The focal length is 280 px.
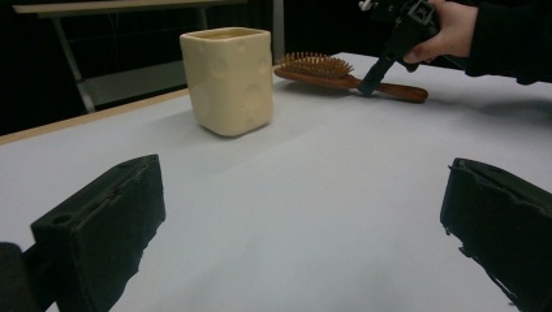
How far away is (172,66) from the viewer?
1732 mm

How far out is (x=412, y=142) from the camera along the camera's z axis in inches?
12.49

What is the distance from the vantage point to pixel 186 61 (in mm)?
318

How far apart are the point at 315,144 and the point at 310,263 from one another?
0.524 feet

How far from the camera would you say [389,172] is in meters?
0.268

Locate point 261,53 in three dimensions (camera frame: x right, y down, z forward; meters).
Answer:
(-0.016, -0.113, 0.310)

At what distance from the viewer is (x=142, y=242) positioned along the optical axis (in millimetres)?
79

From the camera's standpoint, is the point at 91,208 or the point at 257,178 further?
the point at 257,178

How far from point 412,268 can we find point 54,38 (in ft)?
5.724

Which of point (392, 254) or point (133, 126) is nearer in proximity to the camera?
point (392, 254)

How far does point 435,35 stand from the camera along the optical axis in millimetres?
366

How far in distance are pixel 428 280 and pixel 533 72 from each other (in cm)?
32.9

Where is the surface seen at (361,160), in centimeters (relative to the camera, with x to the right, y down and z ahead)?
(8.7, 0.4, 28.7)

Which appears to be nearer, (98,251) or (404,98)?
(98,251)

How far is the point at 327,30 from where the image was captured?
1.475m

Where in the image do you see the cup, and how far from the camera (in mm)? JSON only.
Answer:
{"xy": [228, 78], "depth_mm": 295}

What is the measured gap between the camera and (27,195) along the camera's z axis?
0.252 meters

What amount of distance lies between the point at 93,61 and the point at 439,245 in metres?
1.792
